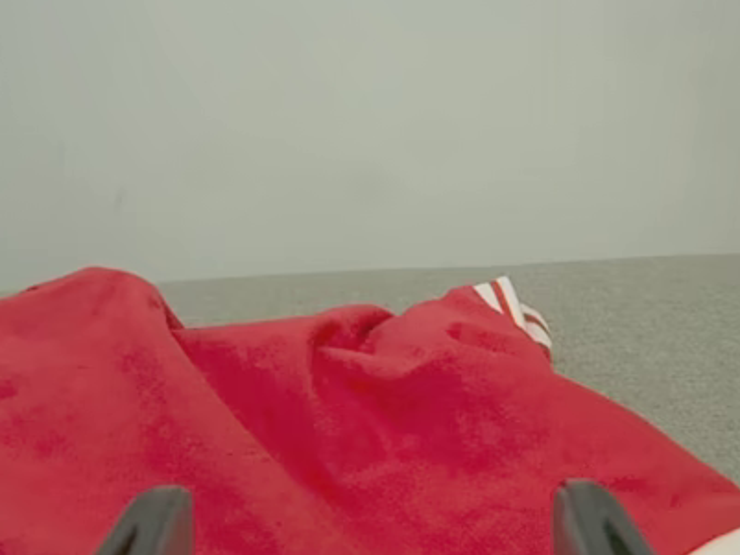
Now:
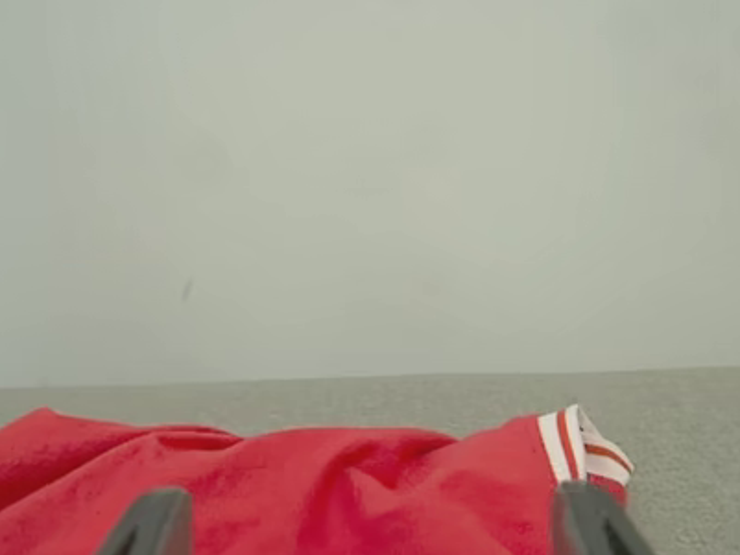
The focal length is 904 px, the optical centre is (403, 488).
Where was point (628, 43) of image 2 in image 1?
out of view
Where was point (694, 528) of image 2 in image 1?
[618, 391]
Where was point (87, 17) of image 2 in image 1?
out of view
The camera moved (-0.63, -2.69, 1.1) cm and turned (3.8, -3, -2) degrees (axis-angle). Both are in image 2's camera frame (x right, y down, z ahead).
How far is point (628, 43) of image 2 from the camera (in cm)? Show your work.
Match in image 1: out of view, so can't triangulate
Estimated depth ≈ 57.5 cm
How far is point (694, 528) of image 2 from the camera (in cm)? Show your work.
Match in image 1: (618, 391)
Lens distortion: small
Corrected for the turn = (618, 391) rotated by (-3.8, 3, 2) degrees = (670, 459)
Parallax in y = 459 − 528 = -69 px
Pixels from centre = 459 − 488 = -29 px
Depth = (focal length × move down − pixels from centre × move ahead) ÷ parallax = (904 × (-2.69) − (-29) × 1.1) ÷ (-69) = (-2431.76 − (-31.9)) ÷ (-69) = -2399.86 ÷ (-69) = 34.8 cm
